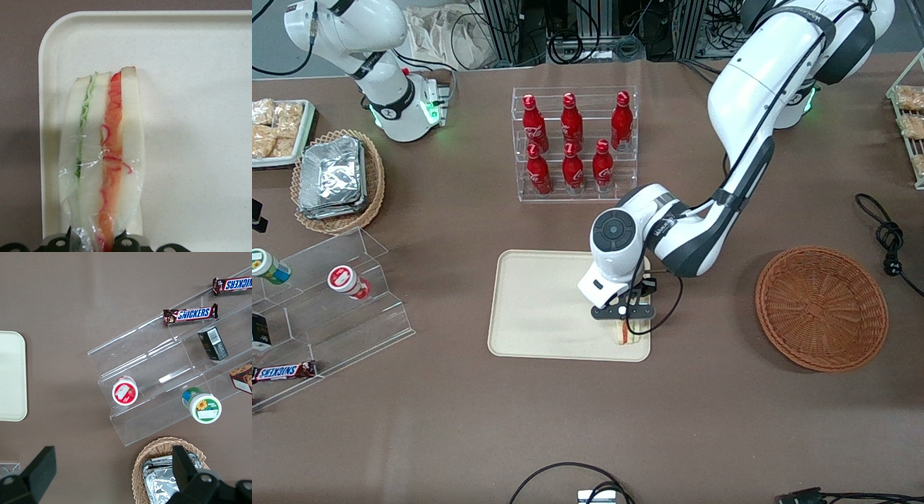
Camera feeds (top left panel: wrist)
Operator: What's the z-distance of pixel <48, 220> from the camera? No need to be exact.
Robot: Roughly 21 centimeters
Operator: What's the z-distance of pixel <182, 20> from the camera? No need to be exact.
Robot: Roughly 19 centimeters
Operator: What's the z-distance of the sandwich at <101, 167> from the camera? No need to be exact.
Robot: Roughly 14 centimeters
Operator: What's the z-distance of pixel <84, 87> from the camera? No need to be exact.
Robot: Roughly 18 centimeters
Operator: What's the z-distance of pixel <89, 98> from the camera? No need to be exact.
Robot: Roughly 17 centimeters
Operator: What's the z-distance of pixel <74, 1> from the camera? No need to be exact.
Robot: Roughly 20 centimeters
